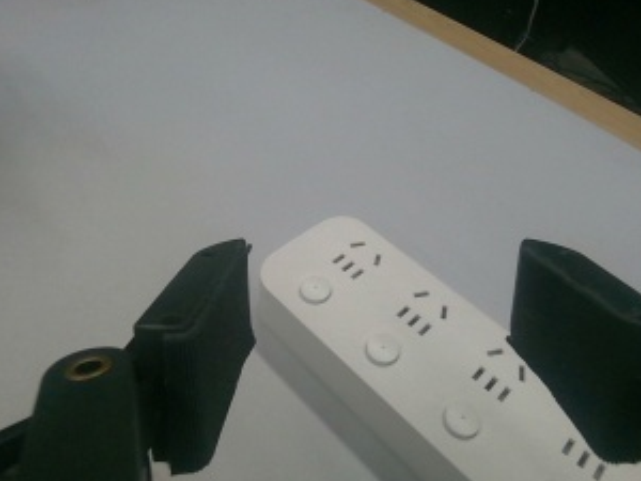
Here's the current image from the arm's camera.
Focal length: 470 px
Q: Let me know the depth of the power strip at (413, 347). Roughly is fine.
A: approximately 20 centimetres
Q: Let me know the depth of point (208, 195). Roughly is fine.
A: approximately 30 centimetres
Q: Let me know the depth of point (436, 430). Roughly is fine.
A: approximately 18 centimetres
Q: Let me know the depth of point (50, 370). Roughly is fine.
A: approximately 6 centimetres
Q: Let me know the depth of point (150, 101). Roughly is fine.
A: approximately 36 centimetres
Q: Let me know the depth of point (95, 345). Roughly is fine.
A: approximately 22 centimetres
